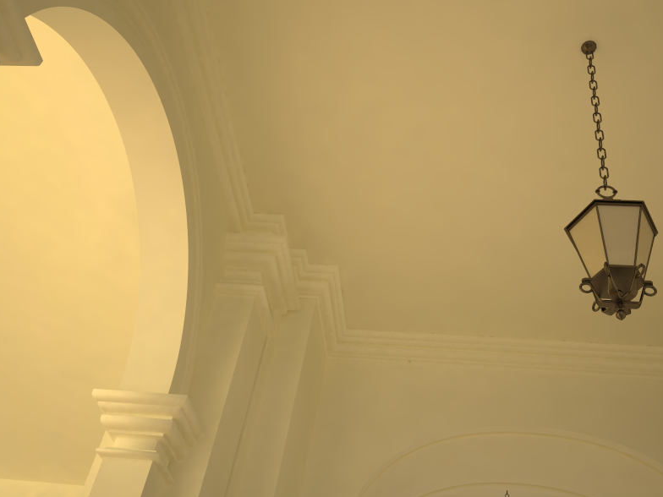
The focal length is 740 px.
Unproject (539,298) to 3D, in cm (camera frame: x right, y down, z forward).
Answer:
(208, 50, 730)

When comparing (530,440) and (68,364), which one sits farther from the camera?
(68,364)

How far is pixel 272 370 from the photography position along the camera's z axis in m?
6.80

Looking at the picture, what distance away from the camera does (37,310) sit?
8.88 m

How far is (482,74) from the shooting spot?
5.71m

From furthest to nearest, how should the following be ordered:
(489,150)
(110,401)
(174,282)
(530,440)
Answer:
1. (530,440)
2. (489,150)
3. (174,282)
4. (110,401)

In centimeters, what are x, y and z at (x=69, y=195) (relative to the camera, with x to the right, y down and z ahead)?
(-253, -49, 744)

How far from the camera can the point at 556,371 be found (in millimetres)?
7659

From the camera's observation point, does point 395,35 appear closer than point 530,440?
Yes

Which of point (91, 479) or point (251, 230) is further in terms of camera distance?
point (251, 230)

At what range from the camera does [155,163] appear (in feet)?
17.8

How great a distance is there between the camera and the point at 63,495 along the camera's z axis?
1217 centimetres

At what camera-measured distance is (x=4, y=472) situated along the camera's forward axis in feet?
40.4

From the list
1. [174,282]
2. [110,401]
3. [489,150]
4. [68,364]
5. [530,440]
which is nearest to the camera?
[110,401]

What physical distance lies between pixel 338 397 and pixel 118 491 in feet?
10.6

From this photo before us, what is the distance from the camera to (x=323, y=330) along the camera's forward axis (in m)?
7.76

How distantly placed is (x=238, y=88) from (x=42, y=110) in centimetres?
186

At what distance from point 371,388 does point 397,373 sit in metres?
0.33

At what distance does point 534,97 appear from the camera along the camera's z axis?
5.77m

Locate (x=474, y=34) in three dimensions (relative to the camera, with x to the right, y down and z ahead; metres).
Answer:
(1.03, -1.52, 5.50)

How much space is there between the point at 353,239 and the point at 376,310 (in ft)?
3.41

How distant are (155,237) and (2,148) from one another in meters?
2.43

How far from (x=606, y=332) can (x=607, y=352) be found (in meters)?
0.24
